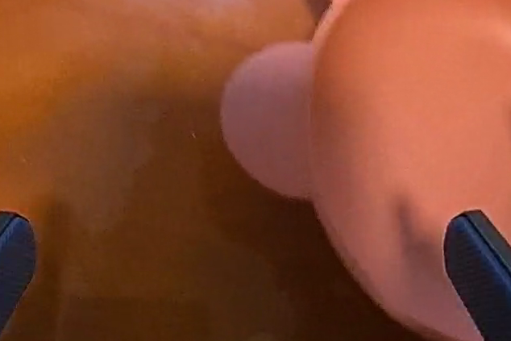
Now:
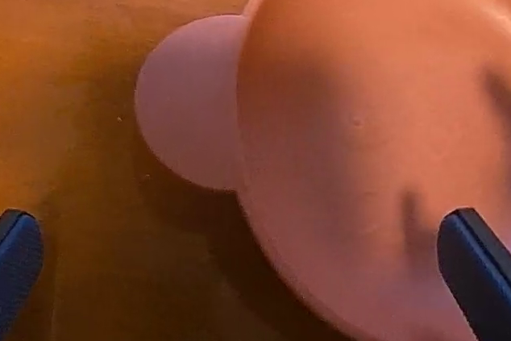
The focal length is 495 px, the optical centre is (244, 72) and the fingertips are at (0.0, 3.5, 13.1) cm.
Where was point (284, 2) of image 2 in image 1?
[347, 33]
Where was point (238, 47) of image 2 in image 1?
[310, 73]
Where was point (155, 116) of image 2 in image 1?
[241, 133]
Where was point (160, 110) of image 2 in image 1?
[245, 128]
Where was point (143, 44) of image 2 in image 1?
[216, 67]
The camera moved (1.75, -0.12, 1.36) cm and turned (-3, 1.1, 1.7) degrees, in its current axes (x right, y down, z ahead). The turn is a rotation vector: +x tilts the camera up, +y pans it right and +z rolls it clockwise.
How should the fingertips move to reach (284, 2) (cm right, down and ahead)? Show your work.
In image 1: (347, 33)
Lens distortion: small
With the camera's turn undone = (347, 33) rotated by (3, -1.1, -1.7) degrees = (336, 4)
Parallax in x = 336 − 284 = 52 px
Pixels from centre = 336 − 244 = 92 px
Depth = (focal length × move right − pixels from centre × move ahead) / parallax = (495 × 1.75 − 92 × 1.36) / 52 = (866.25 − 125.12) / 52 = 741.13 / 52 = 14.3 cm
Right of the camera = (x − centre x) × depth / focal length = (284 − 244) × 14.3 / 495 = 1.2 cm
Down from the camera = (y − centre y) × depth / focal length = (2 − 72) × 14.3 / 495 = -2.0 cm
Offset = (right, down, depth) − fingertips = (1.2, -2.0, 14.3) − (0.0, 3.5, 13.1) = (1.2, -5.5, 1.2) cm
If I closed now, would that point be between the fingertips? no
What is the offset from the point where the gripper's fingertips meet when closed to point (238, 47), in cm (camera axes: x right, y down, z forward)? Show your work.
In image 1: (310, 73)
Lens distortion: small
With the camera's turn undone = (310, 73) rotated by (3, -1.1, -1.7) degrees = (300, 45)
Parallax in x = 300 − 238 = 62 px
Pixels from centre = 300 − 244 = 56 px
Depth = (focal length × move right − pixels from centre × move ahead) / parallax = (495 × 1.75 − 56 × 1.36) / 62 = (866.25 − 76.16) / 62 = 790.09 / 62 = 12.7 cm
Right of the camera = (x − centre x) × depth / focal length = (238 − 244) × 12.7 / 495 = -0.2 cm
Down from the camera = (y − centre y) × depth / focal length = (47 − 72) × 12.7 / 495 = -0.6 cm
Offset = (right, down, depth) − fingertips = (-0.2, -0.6, 12.7) − (0.0, 3.5, 13.1) = (-0.2, -4.1, -0.4) cm
If I closed now, would that point be between the fingertips? no
